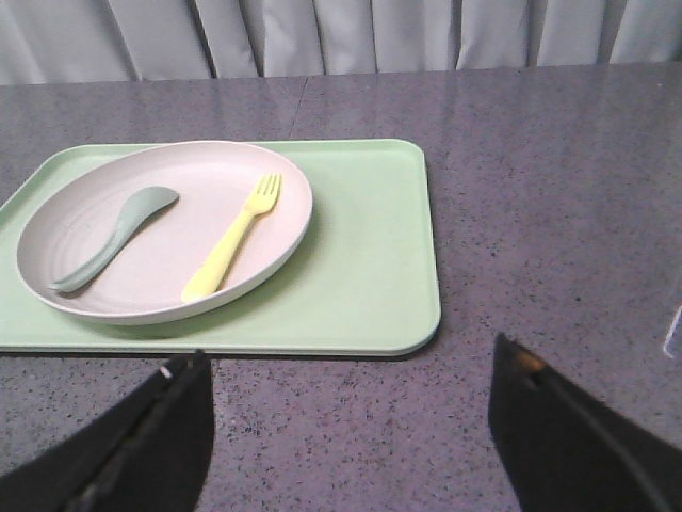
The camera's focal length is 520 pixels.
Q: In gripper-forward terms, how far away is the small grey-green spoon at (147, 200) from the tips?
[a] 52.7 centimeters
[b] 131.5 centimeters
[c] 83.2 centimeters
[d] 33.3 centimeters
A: d
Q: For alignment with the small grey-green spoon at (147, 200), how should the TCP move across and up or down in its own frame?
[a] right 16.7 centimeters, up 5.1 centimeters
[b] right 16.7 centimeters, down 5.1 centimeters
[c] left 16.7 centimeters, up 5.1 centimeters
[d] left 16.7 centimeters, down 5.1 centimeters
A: d
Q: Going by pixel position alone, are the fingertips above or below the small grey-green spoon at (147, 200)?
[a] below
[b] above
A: a
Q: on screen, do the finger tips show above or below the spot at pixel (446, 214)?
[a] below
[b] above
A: a
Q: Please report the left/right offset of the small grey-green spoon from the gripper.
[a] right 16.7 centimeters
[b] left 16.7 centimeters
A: b
